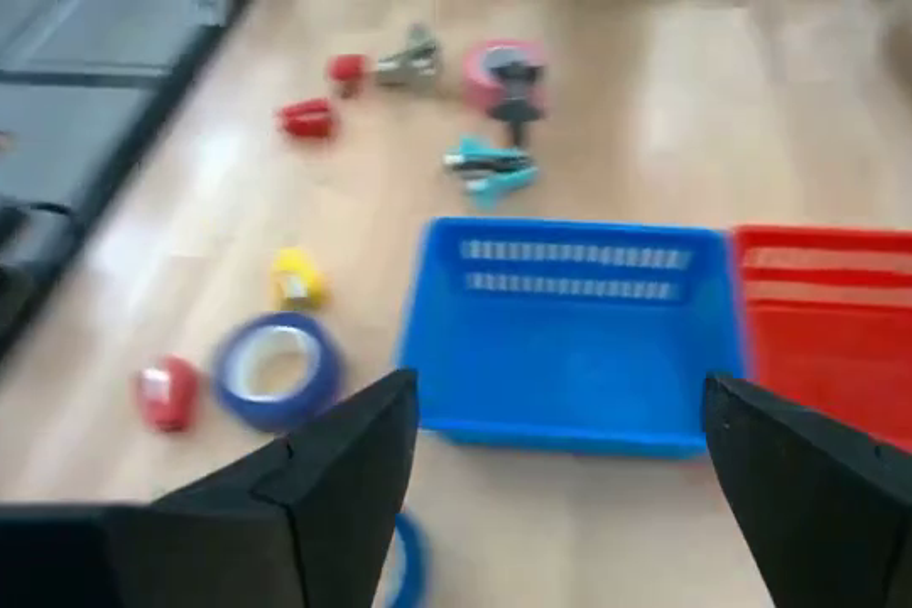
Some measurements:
With the blue basket near (571,330) as reference, answer right or left: where is the blue tape roll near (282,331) in the image? left
With the red basket near (901,320) as the reference, is the blue basket near (571,330) to its left or right in the image? left
